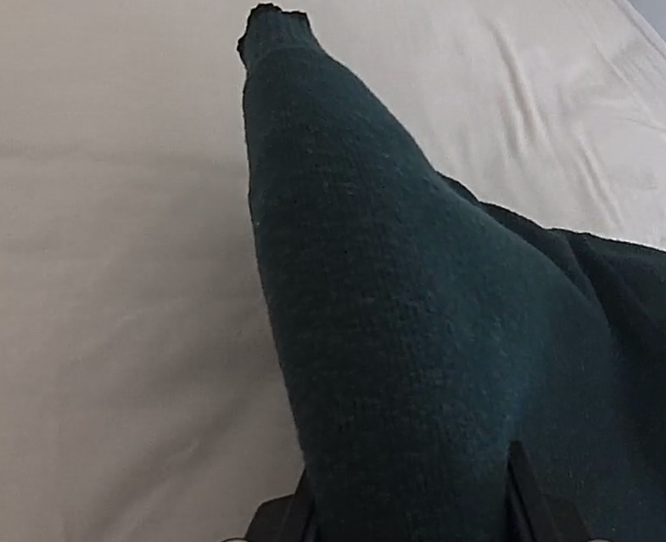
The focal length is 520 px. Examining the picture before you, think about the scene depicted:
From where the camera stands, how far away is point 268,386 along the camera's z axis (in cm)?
17.6

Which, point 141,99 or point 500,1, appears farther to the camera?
point 500,1

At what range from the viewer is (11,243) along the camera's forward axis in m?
0.185

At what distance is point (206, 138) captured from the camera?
238 millimetres

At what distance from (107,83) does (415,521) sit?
0.837 ft

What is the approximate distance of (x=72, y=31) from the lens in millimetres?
262

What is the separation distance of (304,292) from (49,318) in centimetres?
11.6

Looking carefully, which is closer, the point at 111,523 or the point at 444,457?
the point at 444,457

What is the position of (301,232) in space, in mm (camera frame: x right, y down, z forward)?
(-7, -9, 117)

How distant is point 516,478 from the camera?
9.4 centimetres

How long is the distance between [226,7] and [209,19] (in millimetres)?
22

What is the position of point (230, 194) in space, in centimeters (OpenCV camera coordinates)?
(-4.5, -3.3, 22.1)

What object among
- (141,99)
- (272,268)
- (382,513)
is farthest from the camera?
(141,99)

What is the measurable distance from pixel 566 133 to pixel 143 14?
30.5cm

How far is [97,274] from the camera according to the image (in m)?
0.185

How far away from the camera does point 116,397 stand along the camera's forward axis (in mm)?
161

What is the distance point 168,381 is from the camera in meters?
0.168

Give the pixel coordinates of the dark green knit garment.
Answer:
(415, 283)
